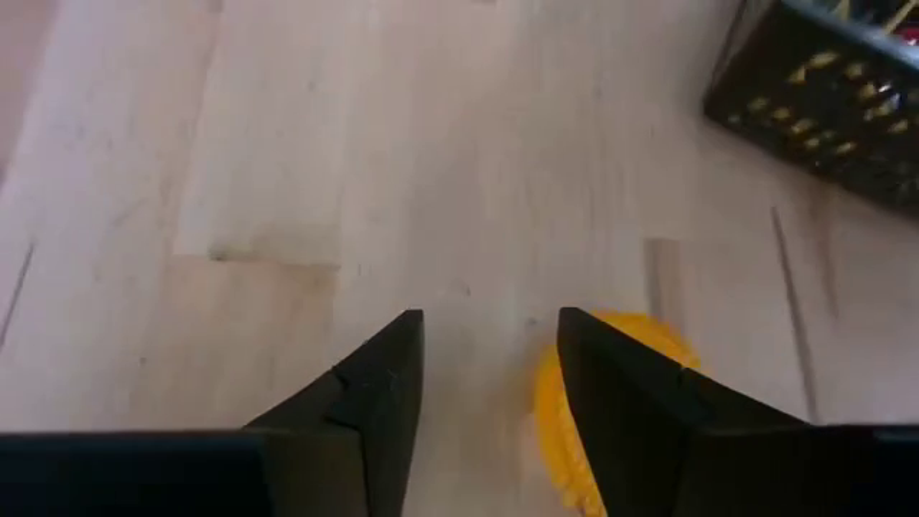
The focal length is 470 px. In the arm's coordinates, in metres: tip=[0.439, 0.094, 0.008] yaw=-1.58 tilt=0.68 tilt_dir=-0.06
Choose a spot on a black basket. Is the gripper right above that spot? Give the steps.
Black basket: at (814, 85)
Going straight down, the gripper lands at: (494, 342)
Gap right in the picture ≈ 0.077 m
Gap up in the picture ≈ 0.061 m
Picture right, in the arm's axes = (cos(yaw), sin(yaw)) = (cos(-1.58), sin(-1.58)) = (-0.009, -1.000)
Picture up, in the arm's axes = (-sin(yaw), cos(yaw)) = (1.000, -0.009)
Move = gap right * picture right + gap up * picture up = 0.077 * (-0.009, -1.000) + 0.061 * (1.000, -0.009) = (0.060, -0.078) m
Goal = tip + move = (0.439, 0.094) + (0.060, -0.078) = (0.499, 0.016) m
Distance to move = sqrt(0.060^2 + (-0.078)^2) = 0.098 m
Lined up (within 0.02 m)? 0.098 >= 0.02, so no
